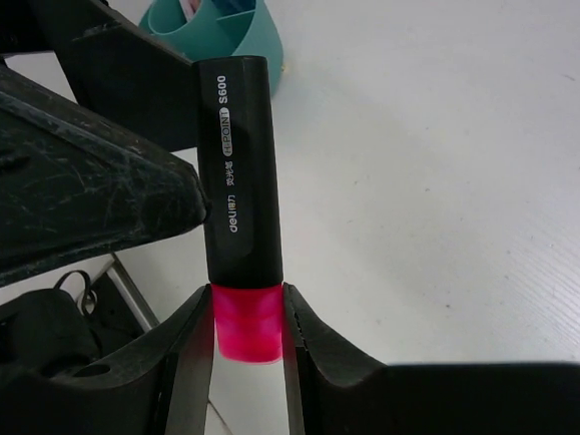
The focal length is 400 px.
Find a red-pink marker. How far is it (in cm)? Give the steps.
Location: (235, 144)
Edge pixels: (228, 57), (253, 362)
Span in the image = √((253 − 228)² + (362 − 57)²) = 306 px
Physical span ≈ 10.2 cm
Distance = focal length × physical span ÷ span in the image = 400 × 10.2 ÷ 306 = 13.3 cm
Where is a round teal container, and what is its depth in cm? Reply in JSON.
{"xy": [211, 35], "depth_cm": 38.3}
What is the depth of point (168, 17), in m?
0.398
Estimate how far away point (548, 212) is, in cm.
30.8
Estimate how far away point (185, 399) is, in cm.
8.6
